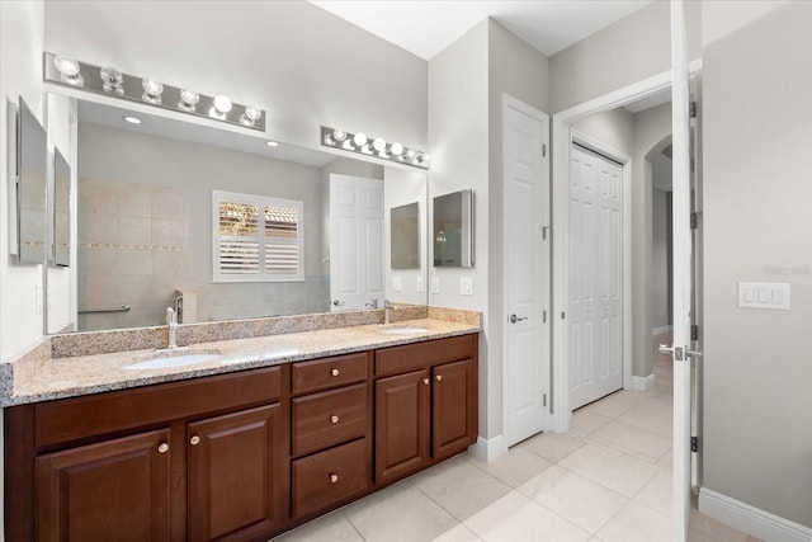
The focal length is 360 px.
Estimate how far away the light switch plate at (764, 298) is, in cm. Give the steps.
Edge pixels: (737, 295), (790, 297)
Real span ~ 24.5 cm
Span in pixels = sqrt((790 - 737)**2 + (297 - 295)**2) = 53 px
Depth = focal length * real span / span in pixels = 360 * 24.5 / 53 = 166.4 cm
